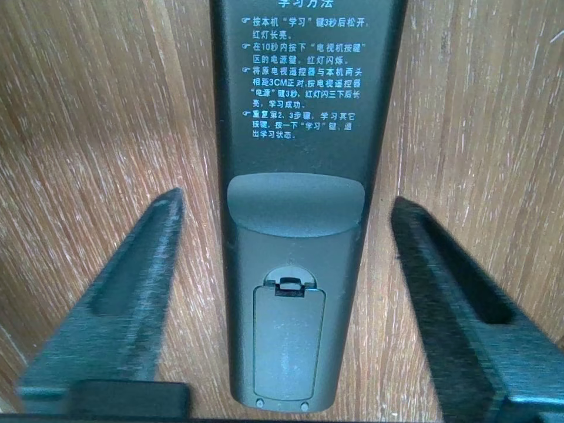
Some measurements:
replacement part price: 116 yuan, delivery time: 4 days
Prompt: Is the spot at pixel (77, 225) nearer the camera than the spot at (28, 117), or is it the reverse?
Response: spot at (28, 117)

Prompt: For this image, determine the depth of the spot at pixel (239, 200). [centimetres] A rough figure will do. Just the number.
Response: 10

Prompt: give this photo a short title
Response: back of a remote on wood

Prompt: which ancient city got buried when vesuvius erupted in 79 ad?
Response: pompeii was buried by the eruption of vesuvius in 79 ad.

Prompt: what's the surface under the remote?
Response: the remote is lying on a brown wood-grain surface.

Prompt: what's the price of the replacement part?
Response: 116 yuan

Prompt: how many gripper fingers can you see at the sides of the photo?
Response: two

